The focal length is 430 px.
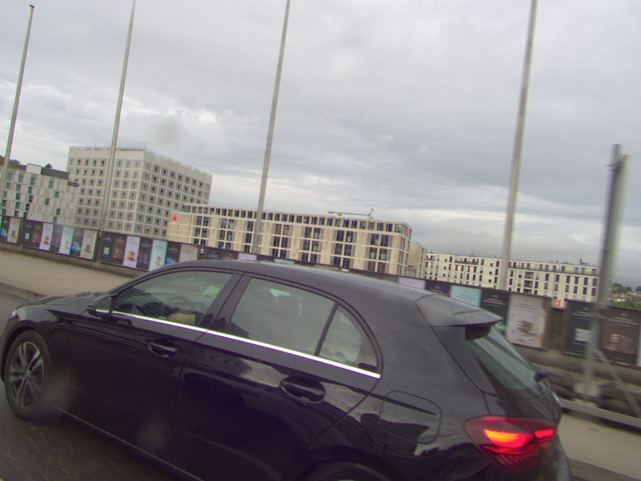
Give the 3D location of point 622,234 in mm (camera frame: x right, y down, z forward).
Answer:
(3053, -54, 4582)

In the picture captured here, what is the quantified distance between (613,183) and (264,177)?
7610 mm

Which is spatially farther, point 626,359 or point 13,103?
point 13,103

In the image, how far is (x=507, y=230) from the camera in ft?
28.1

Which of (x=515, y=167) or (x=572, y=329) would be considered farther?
(x=515, y=167)

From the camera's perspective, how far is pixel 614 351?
24.2 ft

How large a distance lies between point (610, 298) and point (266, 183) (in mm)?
8077

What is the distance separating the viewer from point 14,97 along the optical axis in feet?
51.5

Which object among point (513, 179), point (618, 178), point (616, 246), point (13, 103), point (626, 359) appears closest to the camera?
point (616, 246)

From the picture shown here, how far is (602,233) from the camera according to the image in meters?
4.99

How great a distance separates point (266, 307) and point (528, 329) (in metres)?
5.80

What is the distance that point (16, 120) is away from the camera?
15943 mm

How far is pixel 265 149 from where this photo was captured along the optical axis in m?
10.9

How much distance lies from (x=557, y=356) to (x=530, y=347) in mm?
449

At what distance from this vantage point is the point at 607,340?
7.42 metres

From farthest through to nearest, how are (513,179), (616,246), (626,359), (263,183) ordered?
(263,183) → (513,179) → (626,359) → (616,246)

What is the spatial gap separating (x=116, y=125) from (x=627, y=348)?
1406 cm

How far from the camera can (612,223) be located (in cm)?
529

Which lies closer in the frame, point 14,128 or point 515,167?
point 515,167

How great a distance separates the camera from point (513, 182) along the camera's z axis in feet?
28.3

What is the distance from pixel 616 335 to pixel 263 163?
26.1 ft

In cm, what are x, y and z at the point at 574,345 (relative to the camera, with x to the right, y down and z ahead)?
(430, 171, 759)

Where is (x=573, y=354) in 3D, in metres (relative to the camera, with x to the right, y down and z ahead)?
(4.30, 1.88, 7.62)
